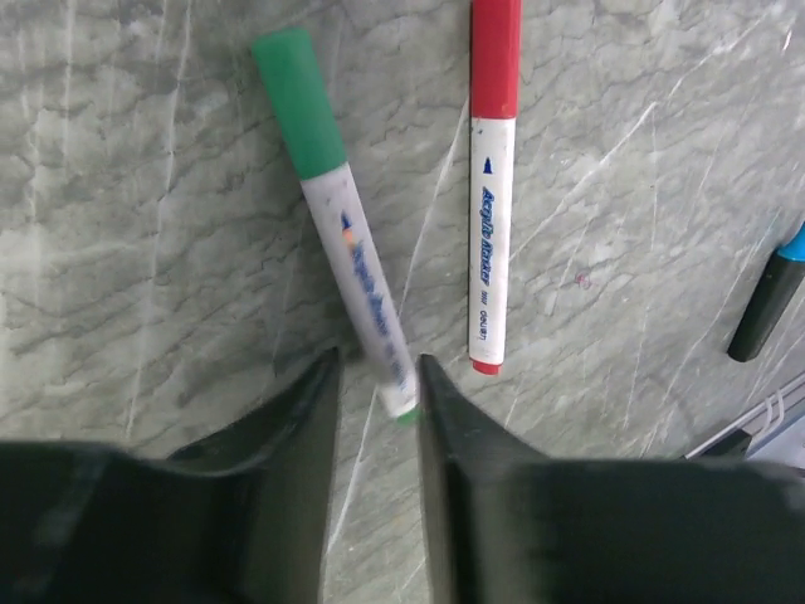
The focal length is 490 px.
(1) A horizontal scan of the image sees the green pen cap at (283, 53) before the blue cap at (793, 251). At which edge, left or right, does the scan finish?
Solution: right
(2) If this shot were displayed unmirrored, unlike a selfie preview, is the blue cap at (793, 251) on the left or right of the green pen cap at (283, 53)?
Solution: right
(3) If the photo were rotated 90 degrees clockwise, which would be further left: the blue cap at (793, 251) or the green pen cap at (283, 53)?
Solution: the blue cap
(4) Suppose the green pen cap at (283, 53) were placed in the blue cap at (793, 251)'s spot. Would it appear larger in the camera image than it does now?
Solution: no
